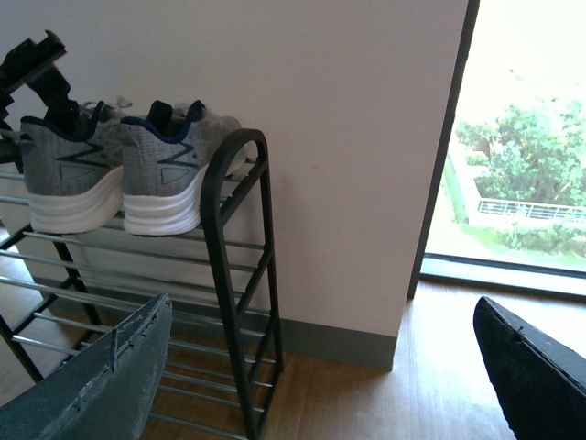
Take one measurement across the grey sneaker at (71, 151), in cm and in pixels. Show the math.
Real size ≈ 13.4 cm
Opposite edges: (68, 102), (76, 232)
Apparent size = √((76 - 68)² + (232 - 102)²) = 130 px
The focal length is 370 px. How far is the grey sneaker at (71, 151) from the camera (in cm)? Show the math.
Distance = focal length · real size / apparent size = 370 · 13.4 / 130 = 38.1 cm
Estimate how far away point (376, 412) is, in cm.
75.1
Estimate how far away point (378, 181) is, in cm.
57.1
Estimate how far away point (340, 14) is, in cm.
45.6
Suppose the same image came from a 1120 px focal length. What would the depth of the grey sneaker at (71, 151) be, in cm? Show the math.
Distance = focal length · real size / apparent size = 1120 · 13.4 / 130 = 115.4 cm
